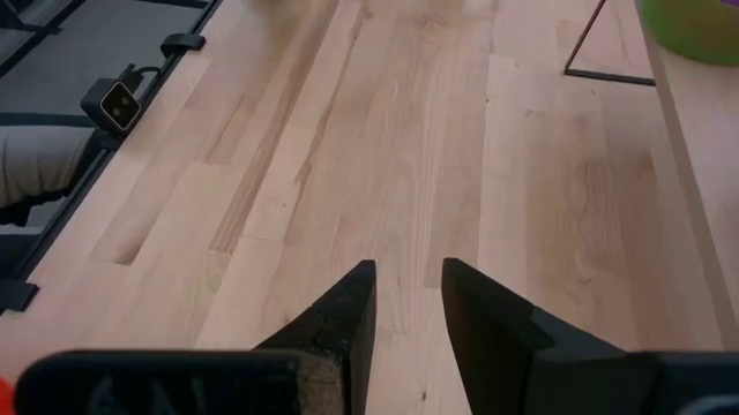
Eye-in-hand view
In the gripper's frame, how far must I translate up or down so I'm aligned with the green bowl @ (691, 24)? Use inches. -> up by 3.5 in
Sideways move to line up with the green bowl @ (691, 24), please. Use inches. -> right by 9.1 in
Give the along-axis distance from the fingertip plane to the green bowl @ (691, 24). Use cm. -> approximately 21.6 cm
